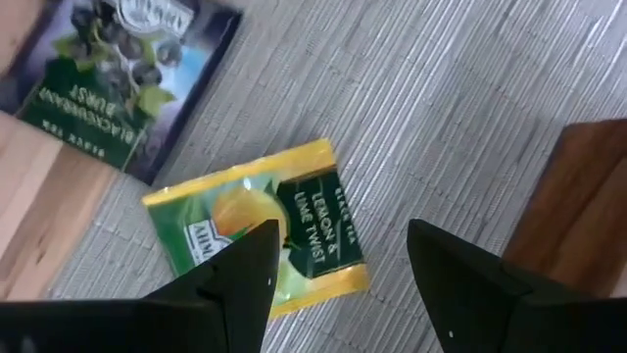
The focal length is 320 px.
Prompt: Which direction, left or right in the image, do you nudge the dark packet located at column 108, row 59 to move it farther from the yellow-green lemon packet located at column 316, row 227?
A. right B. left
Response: B.

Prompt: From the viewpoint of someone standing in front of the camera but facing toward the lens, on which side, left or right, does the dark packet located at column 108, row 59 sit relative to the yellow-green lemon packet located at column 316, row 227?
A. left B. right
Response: B.

